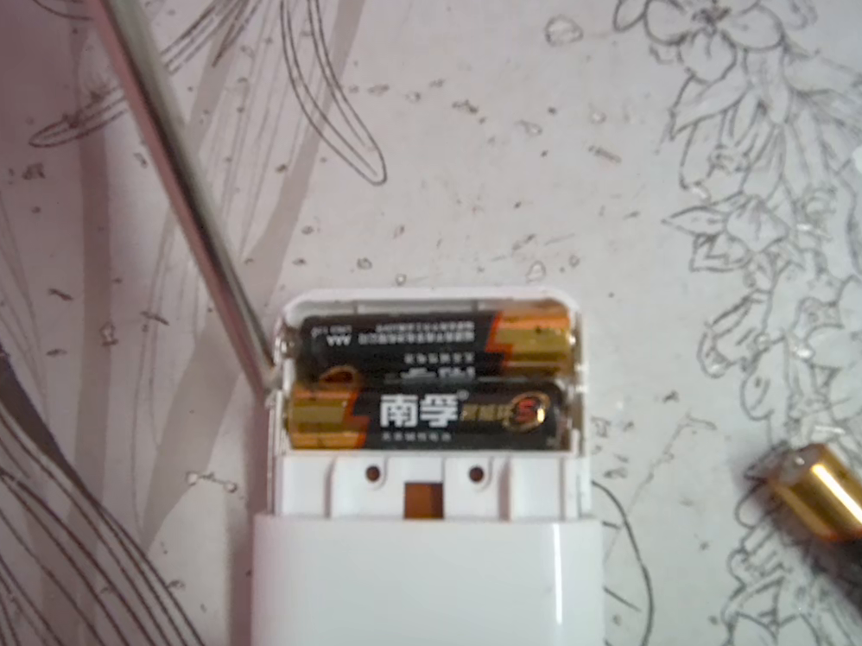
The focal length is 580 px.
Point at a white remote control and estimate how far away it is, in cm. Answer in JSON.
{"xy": [427, 625], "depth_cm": 8.4}
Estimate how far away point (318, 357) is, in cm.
9.3
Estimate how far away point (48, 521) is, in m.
0.110
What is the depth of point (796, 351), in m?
0.100
